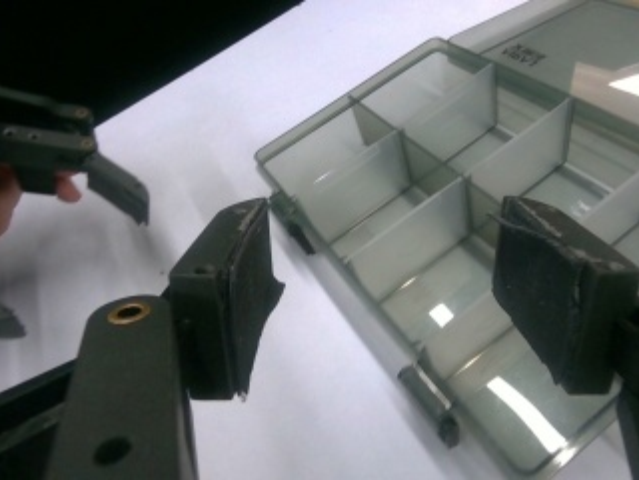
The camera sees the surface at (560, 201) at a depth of 205 mm.
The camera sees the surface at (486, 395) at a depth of 167 mm.
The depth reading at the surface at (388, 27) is 355 mm.
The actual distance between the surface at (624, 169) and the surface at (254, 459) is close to 219 mm.
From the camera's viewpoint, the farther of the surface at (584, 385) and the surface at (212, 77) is the surface at (212, 77).
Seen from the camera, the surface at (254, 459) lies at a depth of 186 mm.
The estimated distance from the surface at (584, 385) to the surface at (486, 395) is 101 mm.
